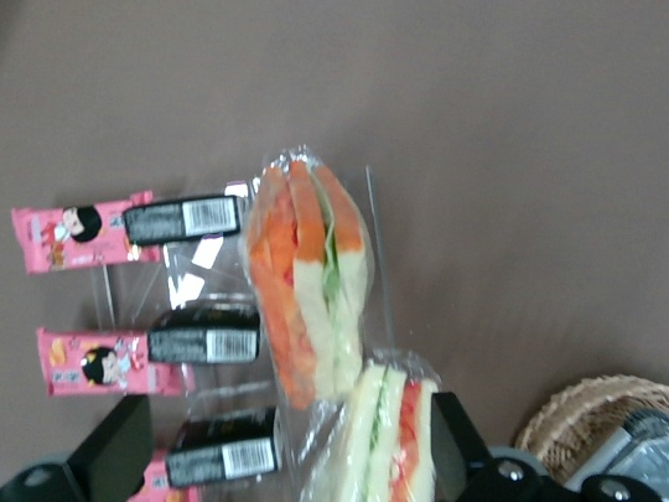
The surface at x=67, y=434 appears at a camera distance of 0.454 metres.
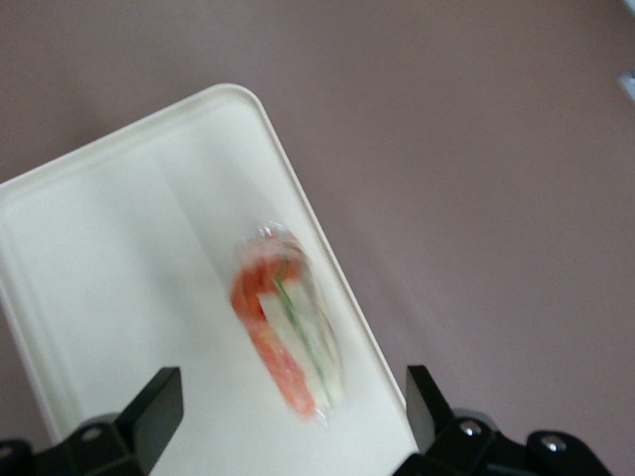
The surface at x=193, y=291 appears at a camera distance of 0.323 metres.
